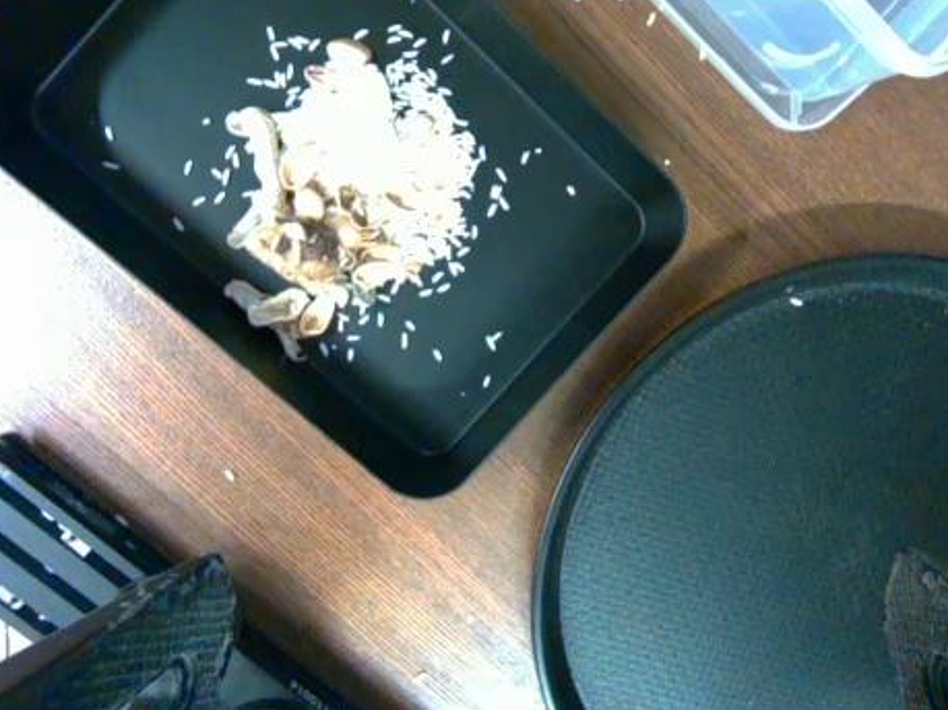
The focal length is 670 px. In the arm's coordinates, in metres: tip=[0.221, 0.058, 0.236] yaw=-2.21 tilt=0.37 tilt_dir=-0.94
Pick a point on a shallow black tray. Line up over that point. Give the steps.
Shallow black tray: at (83, 52)
Where the gripper would land: (508, 364)
Error right in the image ≈ -0.194 m
Error up in the image ≈ 0.144 m
Image right, in the arm's axes = (cos(yaw), sin(yaw)) = (cos(-2.21), sin(-2.21)) = (-0.597, -0.803)
Image up, in the arm's axes = (-sin(yaw), cos(yaw)) = (0.803, -0.597)
Move = error right * image right + error up * image up = -0.194 * (-0.597, -0.803) + 0.144 * (0.803, -0.597) = (0.231, 0.070) m
New position = tip + move = (0.221, 0.058) + (0.231, 0.070) = (0.452, 0.128) m
Length of the move = sqrt(0.231^2 + 0.070^2) = 0.241 m
Lined up already (within 0.02 m)? 0.241 >= 0.02, so no
